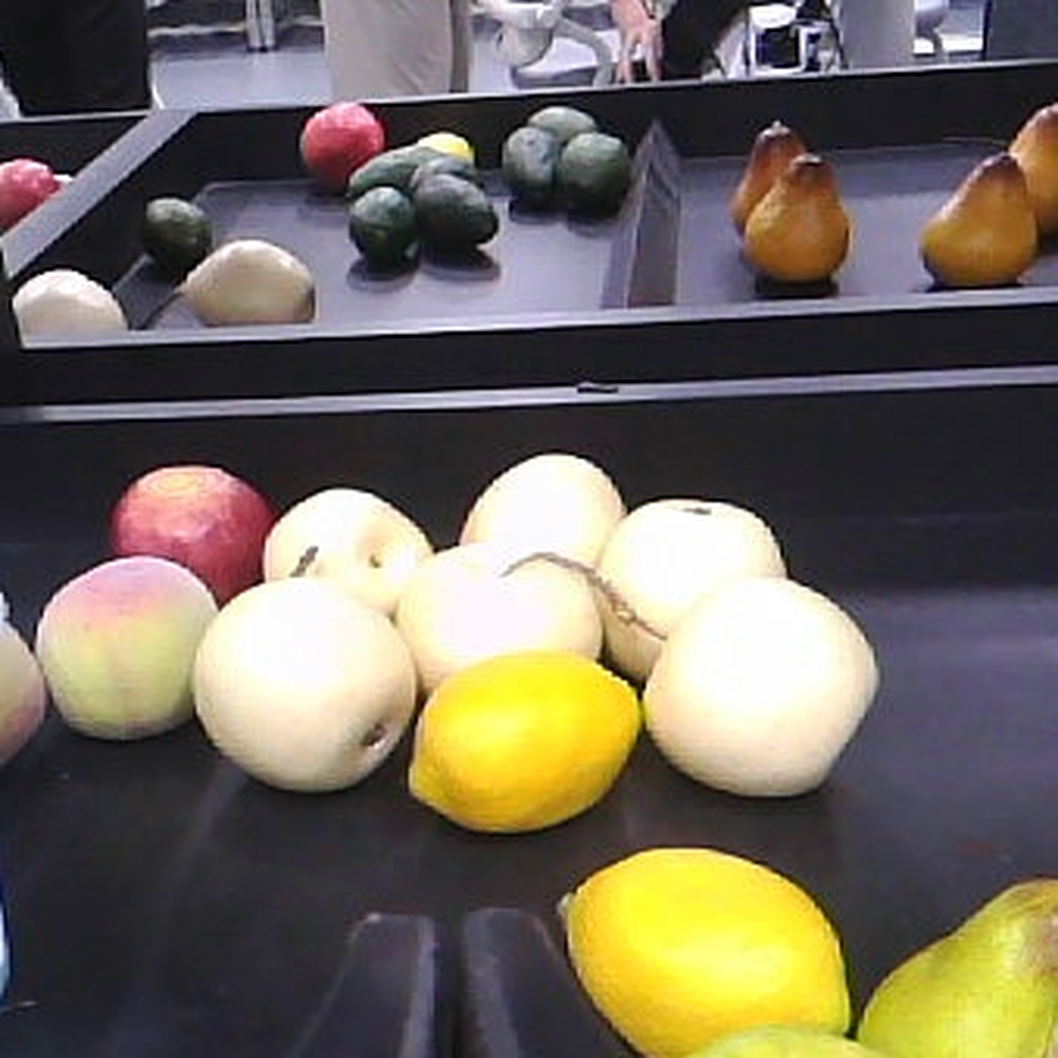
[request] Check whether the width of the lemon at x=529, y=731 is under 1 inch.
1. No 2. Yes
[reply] 1
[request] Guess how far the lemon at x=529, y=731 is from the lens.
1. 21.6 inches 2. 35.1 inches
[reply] 1
